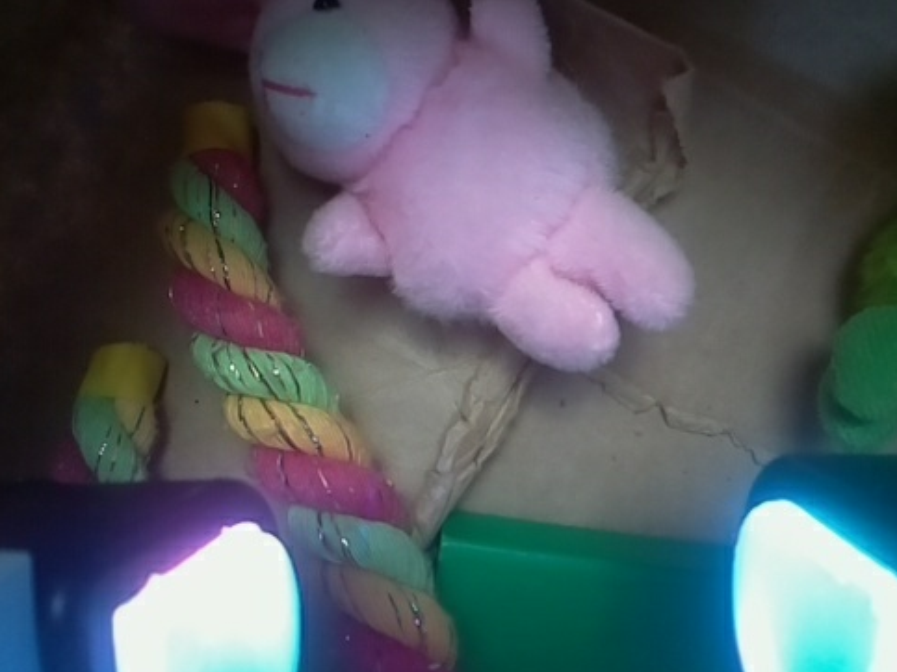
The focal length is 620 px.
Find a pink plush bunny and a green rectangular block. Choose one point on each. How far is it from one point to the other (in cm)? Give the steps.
Pink plush bunny: at (468, 155), depth: about 9.3 cm
Green rectangular block: at (572, 617), depth: about 11.4 cm
Gap across the image: about 8.4 cm
Depth gap = 11.4 - 9.3 = 2.1 cm
Distance = sqrt(gap across the image^2 + depth gap^2) = sqrt(8.4^2 + 2.1^2) = 8.7 cm
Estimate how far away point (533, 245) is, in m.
0.095
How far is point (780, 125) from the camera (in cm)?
12.5
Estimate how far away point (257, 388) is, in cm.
10.0
